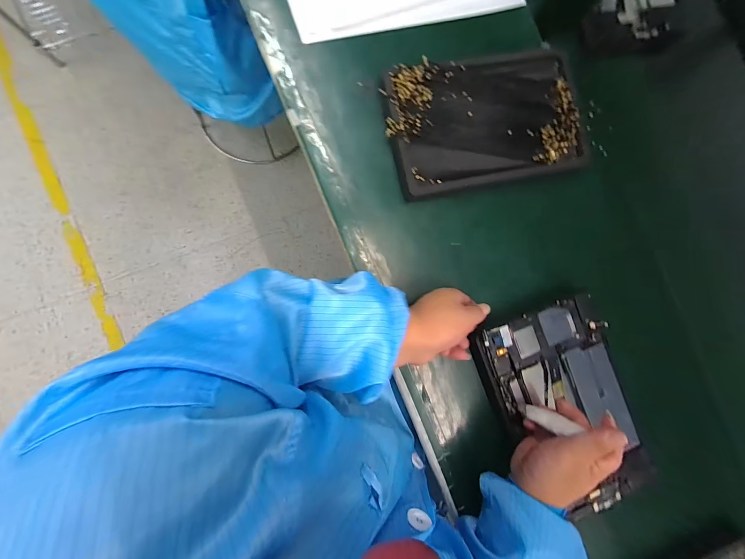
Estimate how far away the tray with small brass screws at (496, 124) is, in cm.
40.4
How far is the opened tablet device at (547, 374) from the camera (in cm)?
37.5
